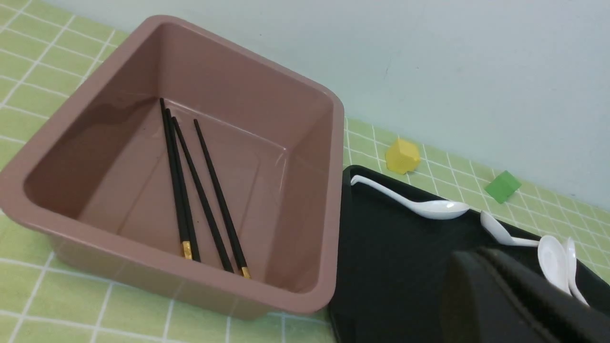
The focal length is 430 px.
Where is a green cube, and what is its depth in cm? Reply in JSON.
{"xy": [505, 184], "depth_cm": 68.6}
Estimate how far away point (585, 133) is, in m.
0.721
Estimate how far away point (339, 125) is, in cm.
46.8
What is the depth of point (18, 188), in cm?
26.0
